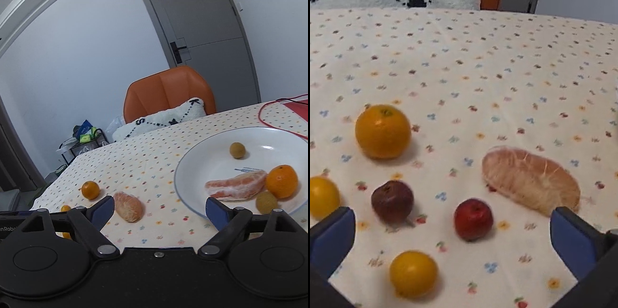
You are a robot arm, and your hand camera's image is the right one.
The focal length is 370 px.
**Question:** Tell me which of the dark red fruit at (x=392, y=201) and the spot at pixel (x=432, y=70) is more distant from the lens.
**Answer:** the spot at pixel (x=432, y=70)

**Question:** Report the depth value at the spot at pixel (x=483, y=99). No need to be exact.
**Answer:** approximately 34 centimeters

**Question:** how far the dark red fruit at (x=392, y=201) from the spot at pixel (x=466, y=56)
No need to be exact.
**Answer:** approximately 23 centimeters

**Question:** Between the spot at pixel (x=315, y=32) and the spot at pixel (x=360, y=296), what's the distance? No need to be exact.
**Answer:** approximately 33 centimeters

